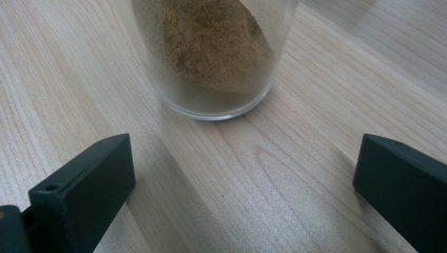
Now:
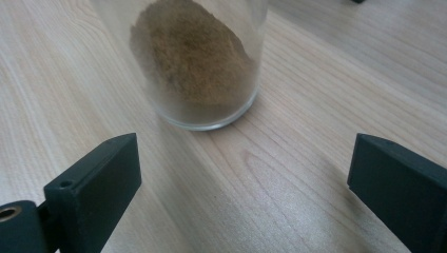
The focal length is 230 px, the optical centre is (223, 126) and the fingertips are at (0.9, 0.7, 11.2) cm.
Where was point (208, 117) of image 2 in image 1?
[219, 106]
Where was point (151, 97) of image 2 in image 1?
[154, 78]
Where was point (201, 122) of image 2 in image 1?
[211, 112]
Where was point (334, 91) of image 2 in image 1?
[354, 85]
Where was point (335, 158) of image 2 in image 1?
[354, 158]
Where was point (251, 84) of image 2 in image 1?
[268, 73]
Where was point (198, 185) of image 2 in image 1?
[204, 181]
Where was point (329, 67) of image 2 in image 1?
[349, 59]
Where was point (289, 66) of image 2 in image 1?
[306, 55]
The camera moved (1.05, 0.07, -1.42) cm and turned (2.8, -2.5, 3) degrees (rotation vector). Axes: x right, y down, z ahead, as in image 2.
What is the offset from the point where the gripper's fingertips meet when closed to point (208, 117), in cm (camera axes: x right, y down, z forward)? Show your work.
In image 1: (219, 106)
Lens distortion: small
With the camera's turn undone = (219, 106) rotated by (-2.8, 2.5, -3) degrees = (228, 117)
Shift in x = 228 - 208 = 20 px
Pixels from centre = 228 - 223 = 5 px
Depth = (focal length * move right - pixels from centre * move ahead) / shift = (230 * 1.05 - 5 * (-1.42)) / 20 = (241.5 - (-7.1)) / 20 = 248.6 / 20 = 12.4 cm
Right of the camera = (x - centre x) * depth / focal length = (208 - 223) * 12.4 / 230 = -0.8 cm
Down from the camera = (y - centre y) * depth / focal length = (117 - 126) * 12.4 / 230 = -0.5 cm
Offset = (right, down, depth) - fingertips = (-0.8, -0.5, 12.4) - (0.9, 0.7, 11.2) = (-1.7, -1.2, 1.2) cm
Between the fingers? maybe
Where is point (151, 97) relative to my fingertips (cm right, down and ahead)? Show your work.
In image 1: (154, 78)
Lens distortion: small
With the camera's turn undone = (154, 78) rotated by (-2.8, 2.5, -3) degrees = (163, 93)
Shift in x = 163 - 151 = 12 px
Pixels from centre = 163 - 223 = -60 px
Depth = (focal length * move right - pixels from centre * move ahead) / shift = (230 * 1.05 - (-60) * (-1.42)) / 12 = (241.5 - 85.2) / 12 = 156.3 / 12 = 13.0 cm
Right of the camera = (x - centre x) * depth / focal length = (151 - 223) * 13.0 / 230 = -4.1 cm
Down from the camera = (y - centre y) * depth / focal length = (97 - 126) * 13.0 / 230 = -1.6 cm
Offset = (right, down, depth) - fingertips = (-4.1, -1.6, 13.0) - (0.9, 0.7, 11.2) = (-5.0, -2.3, 1.8) cm
Between the fingers? no
